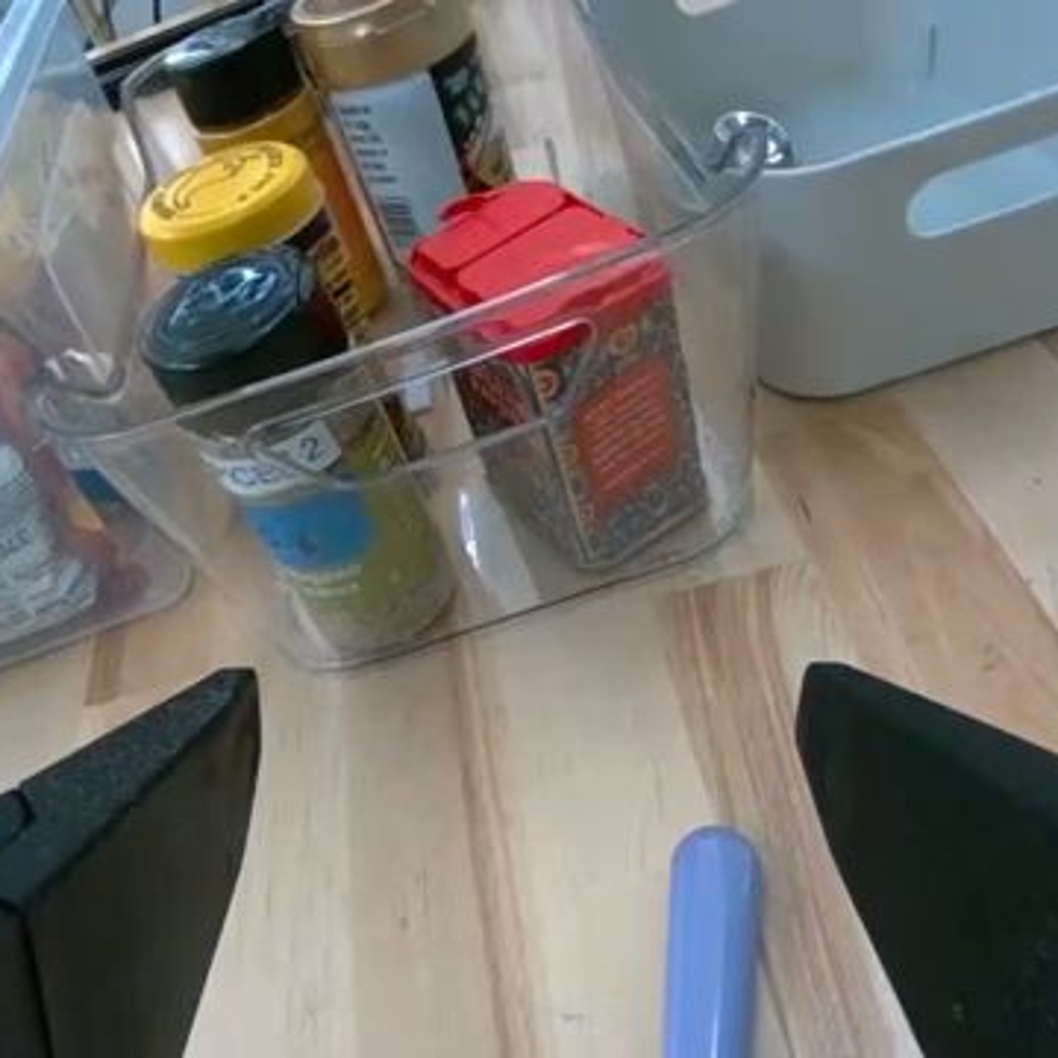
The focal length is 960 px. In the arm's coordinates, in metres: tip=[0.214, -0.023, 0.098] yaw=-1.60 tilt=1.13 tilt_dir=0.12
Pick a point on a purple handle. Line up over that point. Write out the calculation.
Purple handle: at (715, 918)
Spot straight below the gripper: (663, 1002)
Offset right in the picture: about 0.013 m
Offset up in the picture: about 0.013 m
Picture right, in the arm's axes = (cos(yaw), sin(yaw)) = (cos(-1.60), sin(-1.60)) = (-0.029, -1.000)
Picture up, in the arm's axes = (-sin(yaw), cos(yaw)) = (1.000, -0.029)
Move = offset right * picture right + offset up * picture up = 0.013 * (-0.029, -1.000) + 0.013 * (1.000, -0.029) = (0.013, -0.013) m
Target = tip + move = (0.214, -0.023) + (0.013, -0.013) = (0.227, -0.036) m
Length of the move = sqrt(0.013^2 + (-0.013)^2) = 0.018 m
Lined up to begin with (within 0.02 m)? 0.018 < 0.02, so yes
